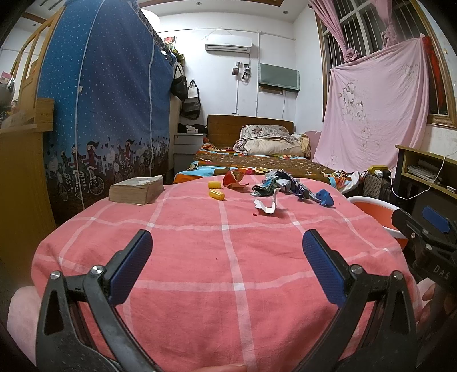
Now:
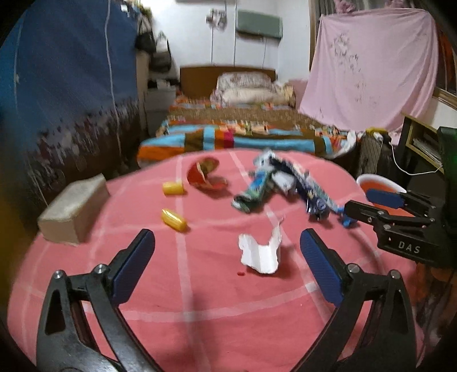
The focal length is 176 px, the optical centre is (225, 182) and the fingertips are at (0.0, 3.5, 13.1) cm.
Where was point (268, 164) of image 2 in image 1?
[275, 177]
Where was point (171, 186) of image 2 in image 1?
[213, 183]
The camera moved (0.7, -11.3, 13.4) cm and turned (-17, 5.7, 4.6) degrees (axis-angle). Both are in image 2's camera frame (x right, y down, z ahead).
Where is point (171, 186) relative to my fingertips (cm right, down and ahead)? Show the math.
Same point in image 1: (213, 183)
Lens distortion: small
Without the rotation = (213, 183) rotated by (17, -5.7, -4.6) degrees = (192, 131)
Shift in y = 131 - 186 = -55 px
Pixels from centre = 131 - 182 = -51 px
Depth = (focal length * move down - pixels from centre * move ahead) / shift = (176 * (-11.3) - (-51) * 13.4) / (-55) = (-1988.8 - (-683.4)) / (-55) = -1305.4 / (-55) = 23.7 cm
Right of the camera ≈ -7.6 cm
Down from the camera ≈ 0.6 cm
Offset = (right, down, depth) - fingertips = (-7.6, 0.6, 23.7) - (0.0, 3.5, 13.1) = (-7.6, -2.9, 10.6) cm
Is that point where the fingertips would close? no
